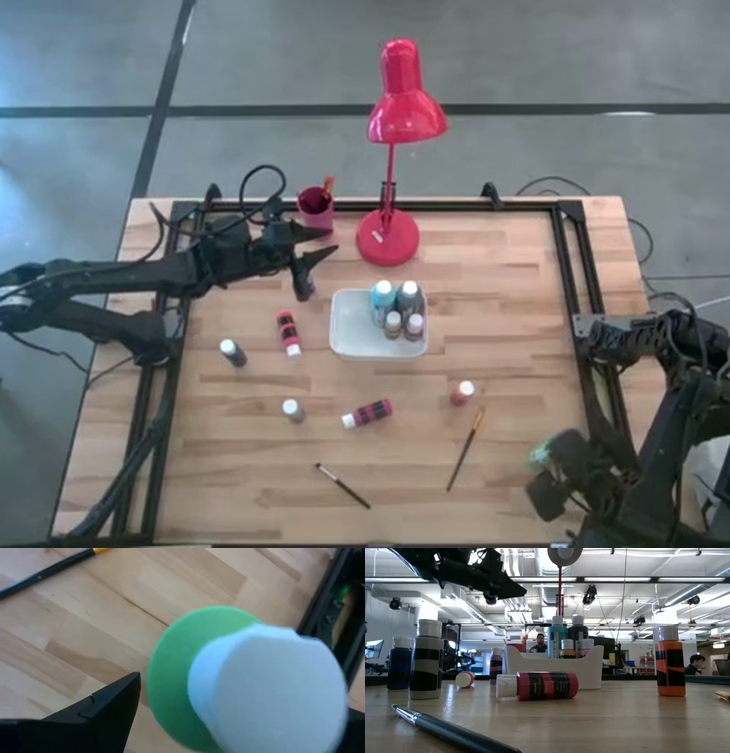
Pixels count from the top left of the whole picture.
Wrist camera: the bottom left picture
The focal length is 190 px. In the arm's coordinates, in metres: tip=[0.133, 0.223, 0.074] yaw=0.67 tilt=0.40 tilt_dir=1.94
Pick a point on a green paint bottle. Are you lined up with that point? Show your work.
Green paint bottle: pixel (177, 656)
Spot straight below the gripper: (181, 668)
Error right in the picture ≈ -0.017 m
Error up in the picture ≈ 0.015 m
Picture right, in the arm's axes = (cos(yaw), sin(yaw)) = (cos(0.67), sin(0.67)) = (0.784, 0.621)
Picture up, in the arm's axes = (-sin(yaw), cos(yaw)) = (-0.621, 0.784)
Move = error right * picture right + error up * picture up = -0.017 * (0.784, 0.621) + 0.015 * (-0.621, 0.784) = (-0.023, 0.001) m
New position = tip + move = (0.133, 0.223) + (-0.023, 0.001) = (0.110, 0.224) m
Distance to move = sqrt((-0.023)^2 + 0.001^2) = 0.023 m
Lined up (within 0.02 m)? 0.023 >= 0.02, so no
